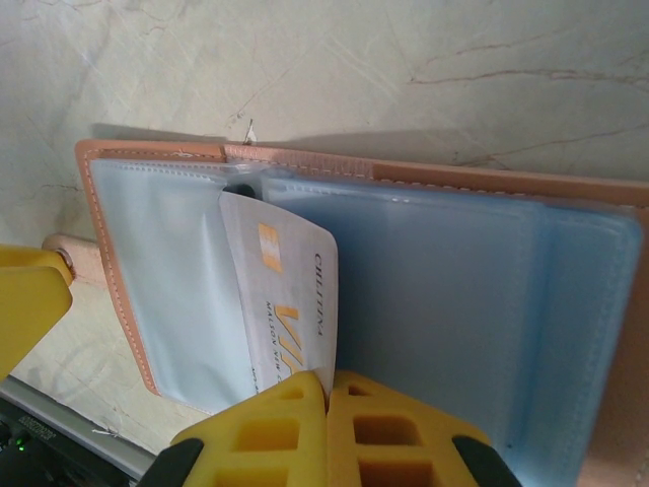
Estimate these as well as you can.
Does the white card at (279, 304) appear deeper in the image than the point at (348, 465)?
yes
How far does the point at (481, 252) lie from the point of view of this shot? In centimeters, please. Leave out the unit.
7.0
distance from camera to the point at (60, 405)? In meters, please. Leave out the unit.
0.271
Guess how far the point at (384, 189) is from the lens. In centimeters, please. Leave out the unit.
7.6
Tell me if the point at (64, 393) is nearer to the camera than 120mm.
no
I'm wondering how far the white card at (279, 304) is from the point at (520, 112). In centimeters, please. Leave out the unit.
6.4
